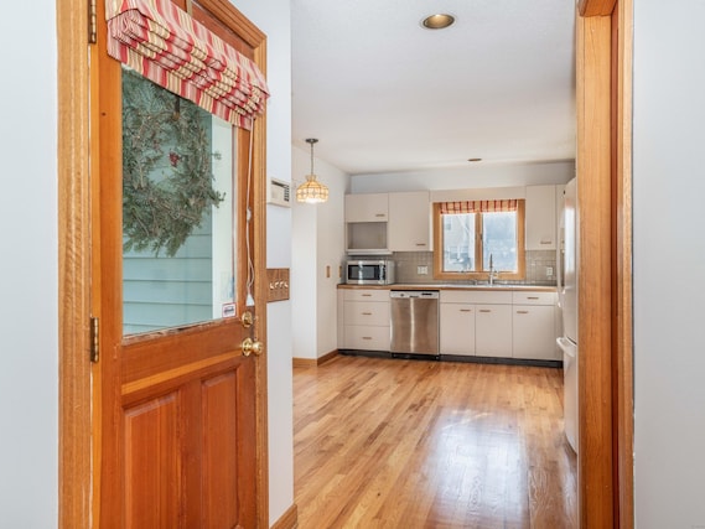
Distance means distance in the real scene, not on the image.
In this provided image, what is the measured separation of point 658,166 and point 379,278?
18.1ft

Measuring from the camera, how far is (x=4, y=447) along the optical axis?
1.04m

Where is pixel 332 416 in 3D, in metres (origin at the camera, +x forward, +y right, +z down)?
(3.90, -0.16, 1.20)

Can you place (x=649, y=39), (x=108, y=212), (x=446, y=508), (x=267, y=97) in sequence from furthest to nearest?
(x=446, y=508), (x=267, y=97), (x=108, y=212), (x=649, y=39)

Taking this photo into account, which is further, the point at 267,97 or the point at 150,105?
the point at 267,97

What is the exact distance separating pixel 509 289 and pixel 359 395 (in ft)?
7.68

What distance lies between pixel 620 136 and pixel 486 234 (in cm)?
545

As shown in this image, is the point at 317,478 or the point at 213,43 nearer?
the point at 213,43

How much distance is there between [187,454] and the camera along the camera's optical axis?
5.06 feet

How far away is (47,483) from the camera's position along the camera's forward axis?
1.10 m

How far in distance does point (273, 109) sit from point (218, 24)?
1.49ft

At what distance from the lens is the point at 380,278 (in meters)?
6.42

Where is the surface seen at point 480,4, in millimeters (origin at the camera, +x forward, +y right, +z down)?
(2394, 611, -1248)

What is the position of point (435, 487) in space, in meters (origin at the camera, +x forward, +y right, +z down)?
(2.66, 0.44, 1.19)

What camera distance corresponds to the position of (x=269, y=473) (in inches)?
80.4

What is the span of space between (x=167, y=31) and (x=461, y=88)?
267cm

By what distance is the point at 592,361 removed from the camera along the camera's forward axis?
173 cm

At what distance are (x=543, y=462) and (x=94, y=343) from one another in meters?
2.72

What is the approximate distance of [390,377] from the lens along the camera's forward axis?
205 inches

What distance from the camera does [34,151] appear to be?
3.55 feet

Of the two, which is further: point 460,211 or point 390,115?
point 460,211

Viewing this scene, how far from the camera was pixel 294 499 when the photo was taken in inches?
96.7

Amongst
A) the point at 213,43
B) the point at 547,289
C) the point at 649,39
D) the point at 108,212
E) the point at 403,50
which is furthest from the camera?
the point at 547,289
